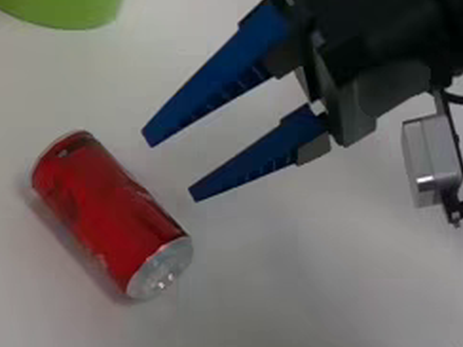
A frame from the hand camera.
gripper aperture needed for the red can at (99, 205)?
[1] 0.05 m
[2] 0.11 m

[1]

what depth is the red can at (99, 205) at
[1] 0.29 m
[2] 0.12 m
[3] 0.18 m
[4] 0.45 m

[4]

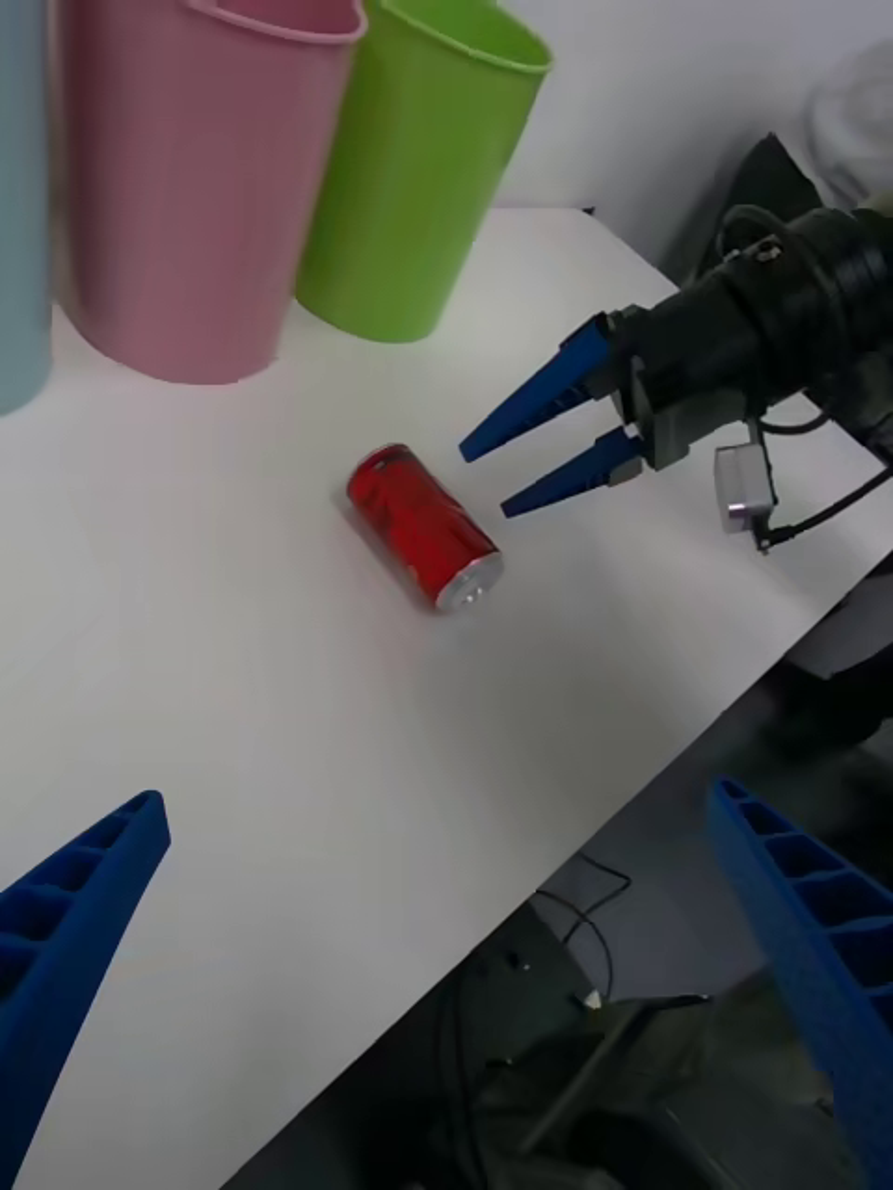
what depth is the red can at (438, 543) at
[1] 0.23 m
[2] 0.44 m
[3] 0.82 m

[2]

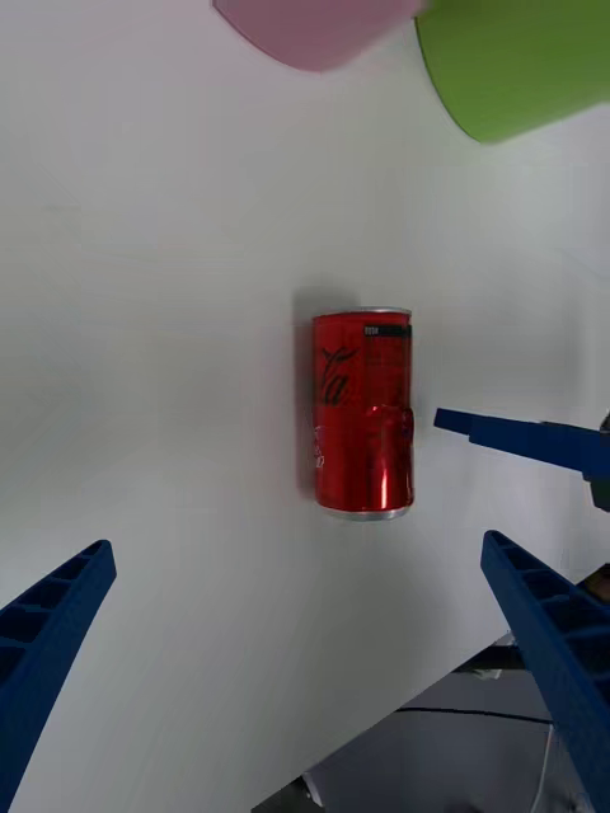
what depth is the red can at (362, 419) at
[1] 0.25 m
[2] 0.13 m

[1]

